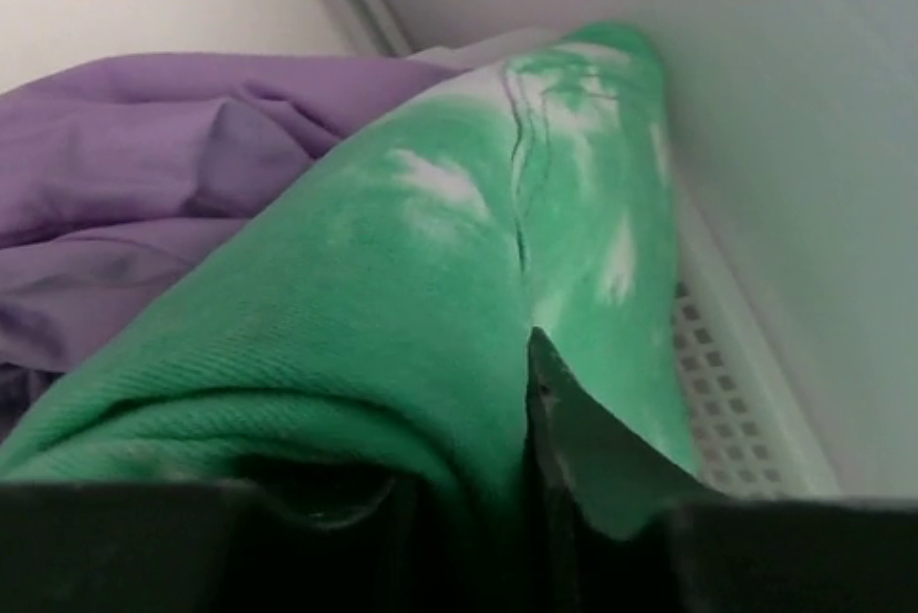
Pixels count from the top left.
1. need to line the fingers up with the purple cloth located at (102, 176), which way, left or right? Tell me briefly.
Pretty sure it's left.
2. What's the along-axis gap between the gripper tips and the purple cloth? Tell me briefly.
29 millimetres.
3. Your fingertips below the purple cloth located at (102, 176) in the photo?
Yes.
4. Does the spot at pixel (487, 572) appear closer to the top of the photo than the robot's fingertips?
No.
